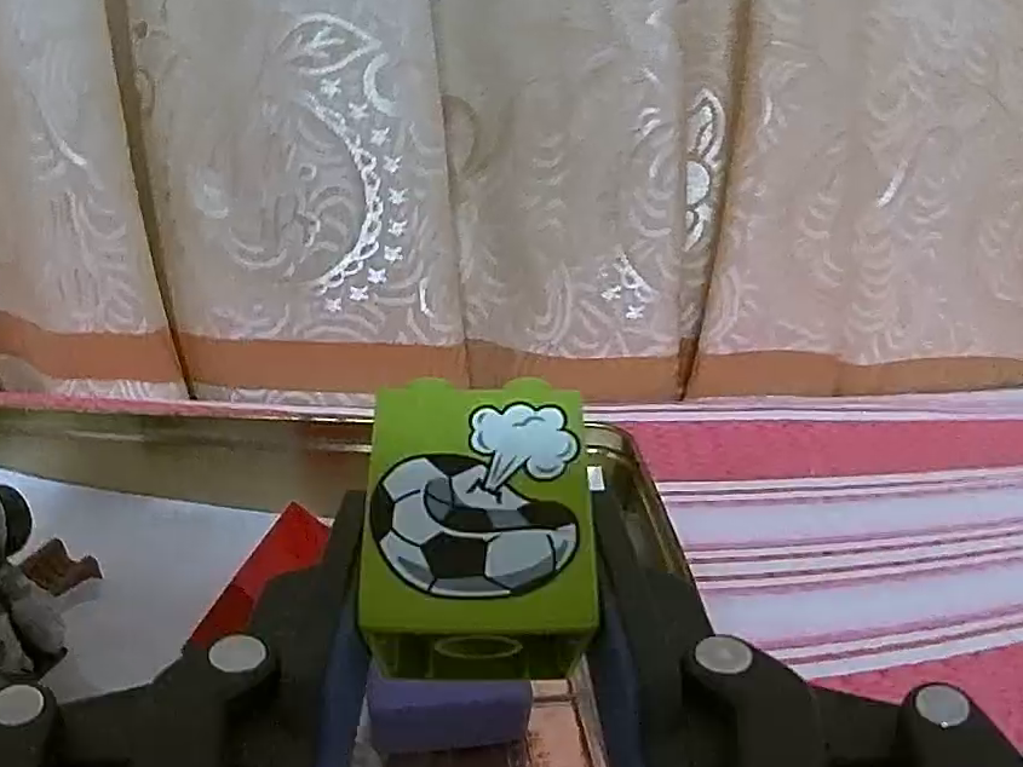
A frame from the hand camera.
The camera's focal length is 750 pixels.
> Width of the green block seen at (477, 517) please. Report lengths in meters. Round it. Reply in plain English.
A grasp on the green block seen at (477, 517) requires a jaw opening of about 0.03 meters.
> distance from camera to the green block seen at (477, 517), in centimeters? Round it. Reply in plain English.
The green block seen at (477, 517) has a depth from the camera of 10 centimeters.
